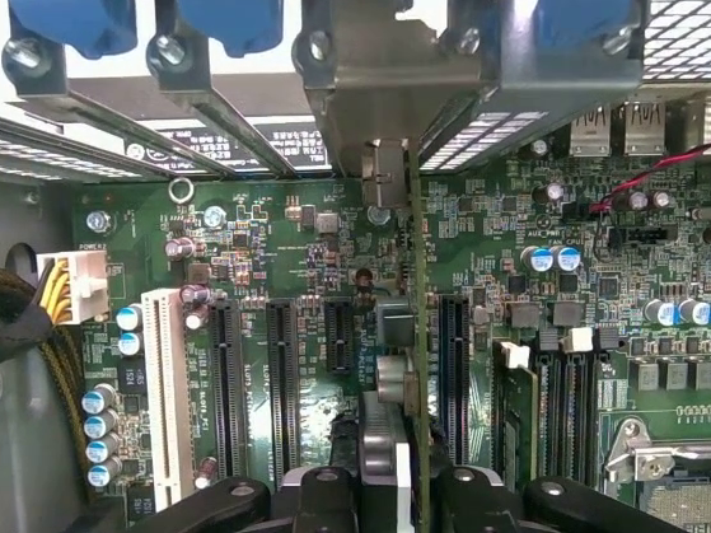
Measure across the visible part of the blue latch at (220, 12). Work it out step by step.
Actual span ≈ 1.2 cm
Edges: (179, 12), (283, 12)
Span in the image = 283 - 179 = 104 px
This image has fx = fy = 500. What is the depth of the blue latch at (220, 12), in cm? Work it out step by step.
Distance = focal length · actual span / span in the image = 500 · 1.2 / 104 = 5.8 cm
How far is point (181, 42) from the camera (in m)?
0.067
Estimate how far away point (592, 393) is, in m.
0.180
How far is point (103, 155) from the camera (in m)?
0.127
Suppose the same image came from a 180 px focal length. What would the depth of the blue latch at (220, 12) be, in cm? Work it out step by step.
Distance = focal length · actual span / span in the image = 180 · 1.2 / 104 = 2.1 cm
